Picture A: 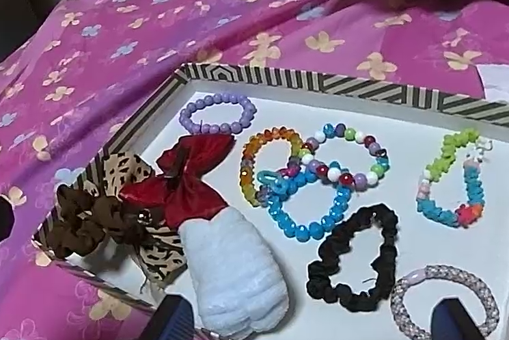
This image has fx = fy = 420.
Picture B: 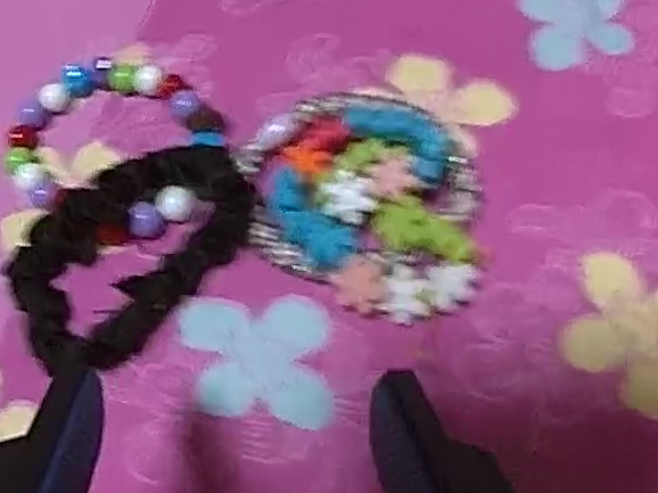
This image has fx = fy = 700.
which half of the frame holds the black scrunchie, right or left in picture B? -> Left.
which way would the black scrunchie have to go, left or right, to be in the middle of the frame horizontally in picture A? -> Left.
